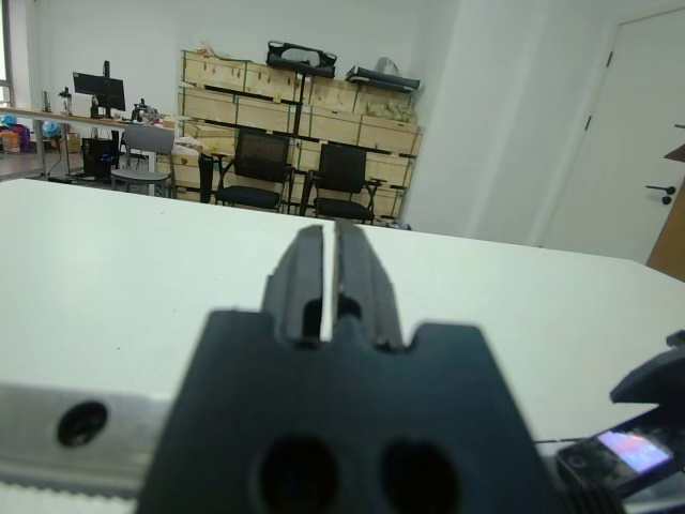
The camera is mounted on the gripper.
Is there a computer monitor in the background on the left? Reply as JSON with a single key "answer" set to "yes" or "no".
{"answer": "yes"}
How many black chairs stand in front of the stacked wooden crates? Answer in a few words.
Two
How far apart, point to point, are the white door seen at (x=643, y=129) and the point at (x=223, y=86)?
Approx. 3.00 meters
Please tell me the depth of the point at (x=373, y=139) as seen from the camera.
Approx. 2.73 meters
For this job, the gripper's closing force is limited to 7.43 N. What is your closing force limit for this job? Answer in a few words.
7.43 N
Depth of the white counter seen at (x=127, y=258) from the viewer?
Approx. 0.37 meters
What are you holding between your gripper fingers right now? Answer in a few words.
Nothing
Which is more close to camera, the point at (x=219, y=134) or the white door seen at (x=643, y=129)?
The white door seen at (x=643, y=129)
